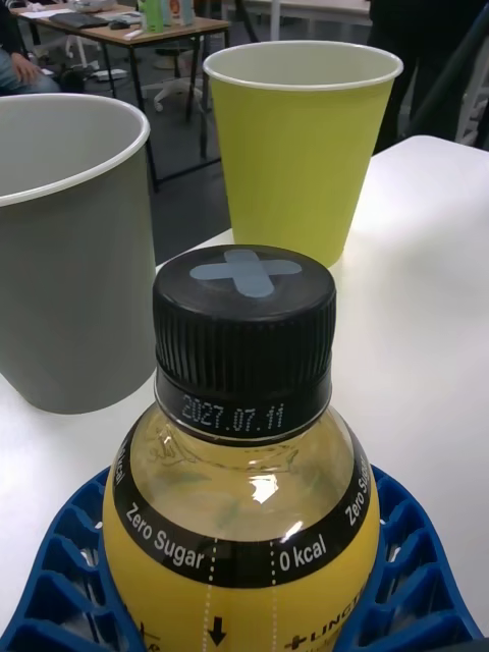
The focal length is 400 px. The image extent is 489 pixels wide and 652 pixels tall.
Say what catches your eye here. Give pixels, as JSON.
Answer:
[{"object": "black cap", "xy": [246, 310]}]

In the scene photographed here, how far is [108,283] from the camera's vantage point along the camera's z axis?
0.981ft

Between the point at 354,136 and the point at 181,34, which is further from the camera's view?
the point at 181,34

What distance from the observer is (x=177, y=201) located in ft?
7.829

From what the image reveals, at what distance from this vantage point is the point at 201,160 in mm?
2681

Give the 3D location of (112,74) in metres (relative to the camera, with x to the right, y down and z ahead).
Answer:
(-1.178, -2.290, 3.589)

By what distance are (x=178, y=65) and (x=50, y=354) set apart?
393.9cm

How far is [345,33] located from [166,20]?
4.898 feet

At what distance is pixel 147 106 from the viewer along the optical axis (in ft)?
11.614

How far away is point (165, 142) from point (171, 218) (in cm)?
105.7

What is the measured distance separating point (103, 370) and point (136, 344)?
36mm

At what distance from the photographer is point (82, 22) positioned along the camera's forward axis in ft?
6.984

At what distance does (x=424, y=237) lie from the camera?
23.13 inches

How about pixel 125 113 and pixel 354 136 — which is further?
pixel 354 136

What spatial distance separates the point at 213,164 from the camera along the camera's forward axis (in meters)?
2.702

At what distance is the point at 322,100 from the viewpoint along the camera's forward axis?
1.177 feet

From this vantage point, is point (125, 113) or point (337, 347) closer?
point (125, 113)

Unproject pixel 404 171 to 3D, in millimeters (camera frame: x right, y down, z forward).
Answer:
(303, -293, 745)
